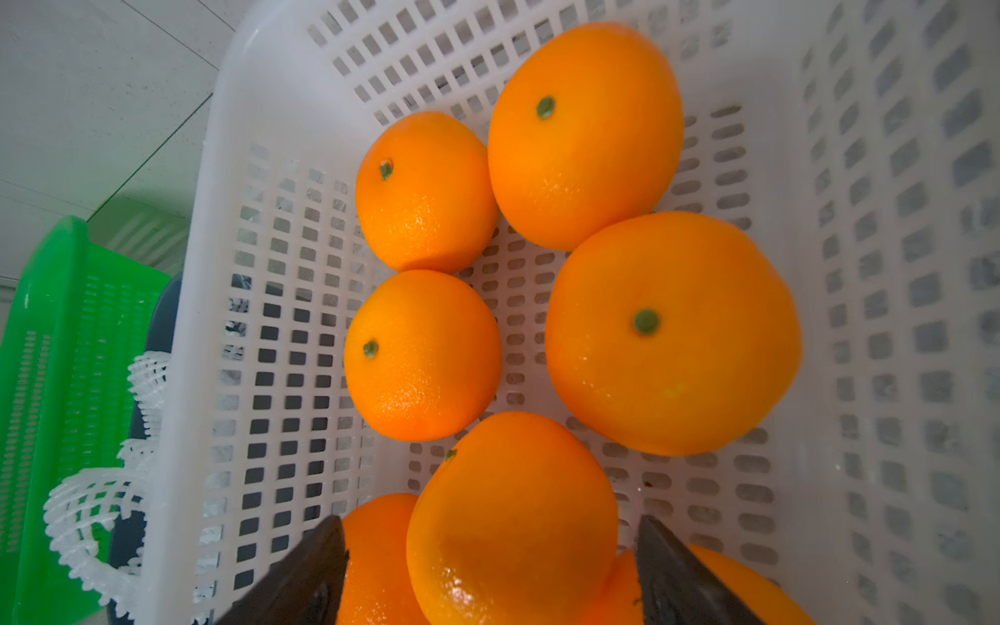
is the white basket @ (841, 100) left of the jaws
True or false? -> false
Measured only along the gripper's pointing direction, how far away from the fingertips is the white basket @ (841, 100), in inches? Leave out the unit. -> 2.3
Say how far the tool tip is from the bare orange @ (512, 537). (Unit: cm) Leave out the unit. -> 0.8
